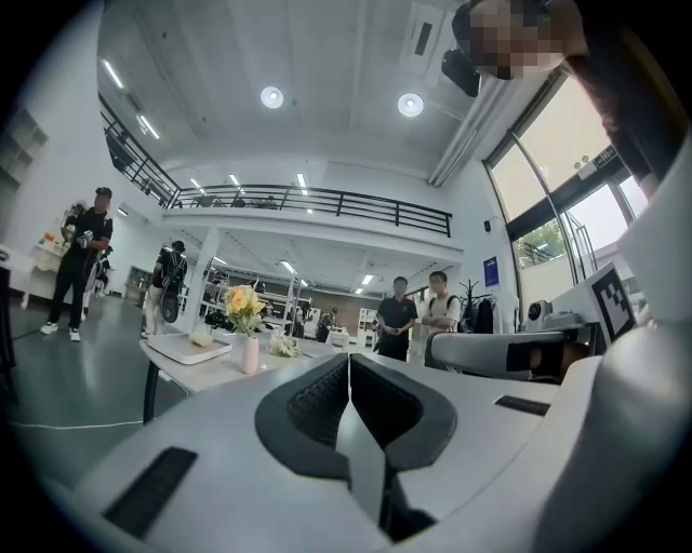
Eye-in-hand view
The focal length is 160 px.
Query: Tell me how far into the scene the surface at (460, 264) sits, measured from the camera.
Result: Roughly 9 ft.
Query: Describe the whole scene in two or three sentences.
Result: A fisheye view looks past a gripper's dark jaws into a bright, high-ceilinged room with white walls, an upper level and tall windows on the right. A pale table ahead holds yellow and orange flowers in a pink vase beside a white tray with a small pale item on it. Several people stand around the room, and one person leans in close at the top right.
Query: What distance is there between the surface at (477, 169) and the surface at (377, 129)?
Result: Roughly 8 ft.
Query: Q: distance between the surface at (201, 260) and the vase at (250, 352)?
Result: Roughly 11 ft.
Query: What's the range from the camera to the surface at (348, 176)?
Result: Roughly 12 ft.
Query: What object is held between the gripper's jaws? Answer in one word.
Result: Nothing
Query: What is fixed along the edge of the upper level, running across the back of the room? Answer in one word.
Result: Railing
